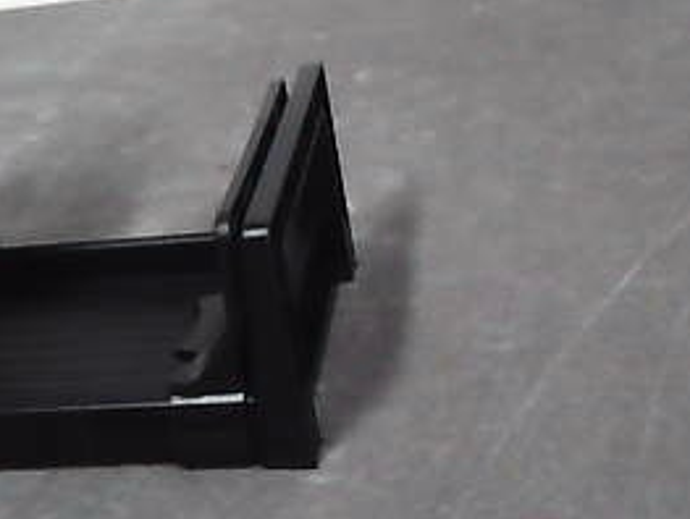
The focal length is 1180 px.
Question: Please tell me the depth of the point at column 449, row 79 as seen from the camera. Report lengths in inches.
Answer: 22.7

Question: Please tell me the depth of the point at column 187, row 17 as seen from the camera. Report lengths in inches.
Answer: 28.5

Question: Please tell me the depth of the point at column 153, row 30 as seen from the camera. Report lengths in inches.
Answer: 27.9

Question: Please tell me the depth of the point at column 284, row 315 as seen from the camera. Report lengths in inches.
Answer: 12.4

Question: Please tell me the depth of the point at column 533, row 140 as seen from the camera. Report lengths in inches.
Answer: 19.9

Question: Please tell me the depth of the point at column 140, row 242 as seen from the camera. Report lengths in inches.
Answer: 17.1

